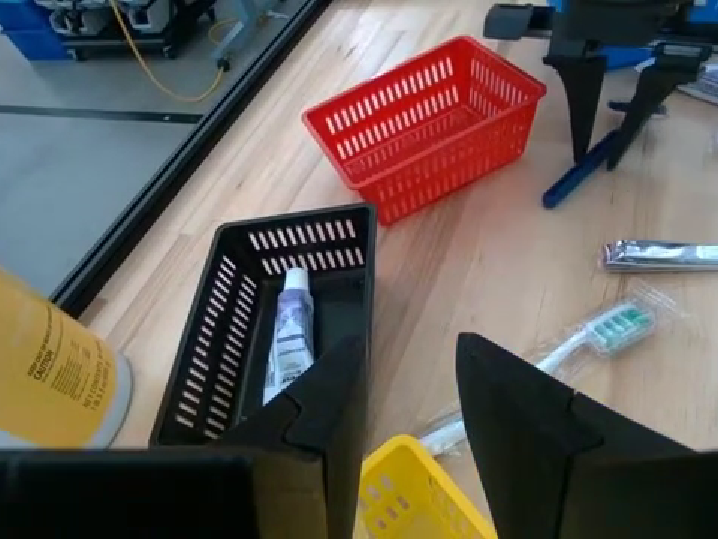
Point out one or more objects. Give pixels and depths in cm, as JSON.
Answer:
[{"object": "white tube", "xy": [292, 328], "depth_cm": 30.5}, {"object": "wrapped toothbrush", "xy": [608, 328], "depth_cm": 25.7}]

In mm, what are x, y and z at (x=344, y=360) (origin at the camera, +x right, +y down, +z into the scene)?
(-3, 17, 90)

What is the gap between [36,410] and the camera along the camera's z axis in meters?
0.266

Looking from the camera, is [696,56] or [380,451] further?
[696,56]

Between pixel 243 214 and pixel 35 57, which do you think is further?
pixel 35 57

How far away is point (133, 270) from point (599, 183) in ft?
1.226

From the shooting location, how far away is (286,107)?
0.509 m

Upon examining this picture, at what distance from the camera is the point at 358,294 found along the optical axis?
0.332 meters

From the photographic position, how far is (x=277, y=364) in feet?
0.979

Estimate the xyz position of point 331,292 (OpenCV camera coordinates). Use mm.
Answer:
(-19, 16, 339)

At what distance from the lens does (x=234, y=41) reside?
2.628 meters

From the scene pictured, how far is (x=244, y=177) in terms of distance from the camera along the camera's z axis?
0.453 m

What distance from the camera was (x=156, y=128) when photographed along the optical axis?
7.517 ft

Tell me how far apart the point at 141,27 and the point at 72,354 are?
2844 millimetres

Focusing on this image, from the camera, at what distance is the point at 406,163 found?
318mm

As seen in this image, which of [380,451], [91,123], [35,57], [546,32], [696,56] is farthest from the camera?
[35,57]

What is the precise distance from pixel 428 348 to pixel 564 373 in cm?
7.8

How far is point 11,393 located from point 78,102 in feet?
9.645
